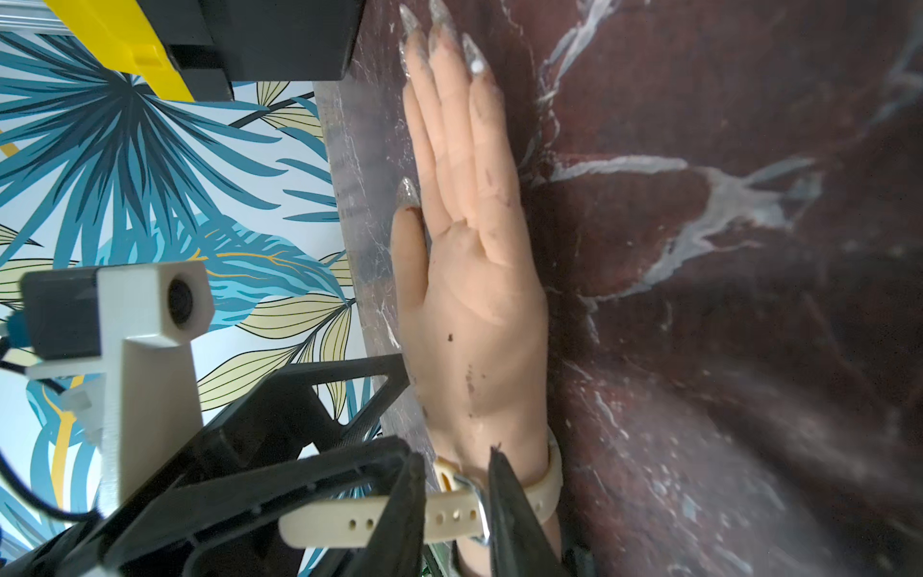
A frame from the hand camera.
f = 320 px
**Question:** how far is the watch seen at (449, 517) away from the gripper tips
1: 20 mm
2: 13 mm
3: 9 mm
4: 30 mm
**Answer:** 4

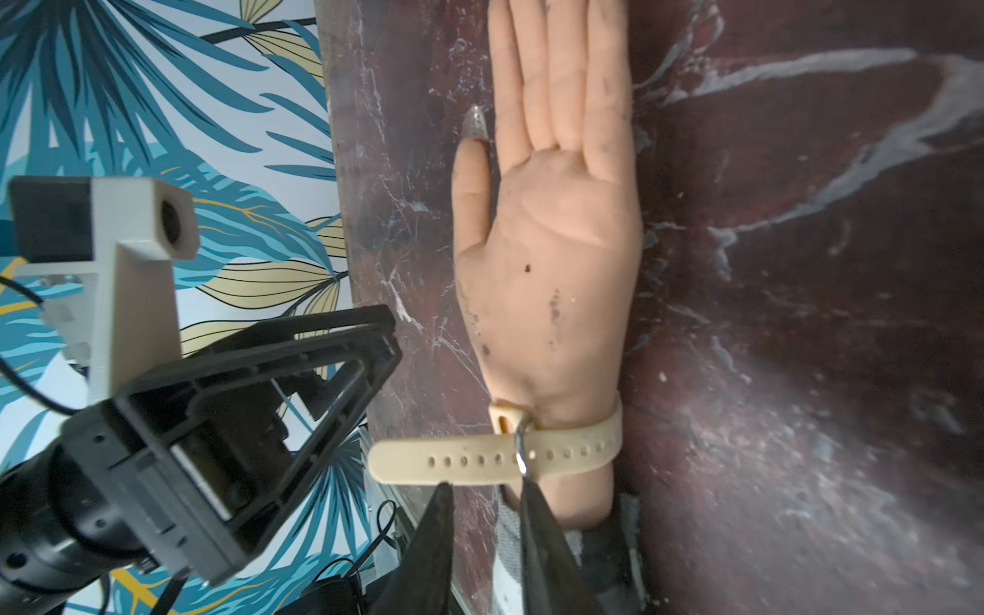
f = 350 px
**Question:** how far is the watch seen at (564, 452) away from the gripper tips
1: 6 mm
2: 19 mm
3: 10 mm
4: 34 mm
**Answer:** 4

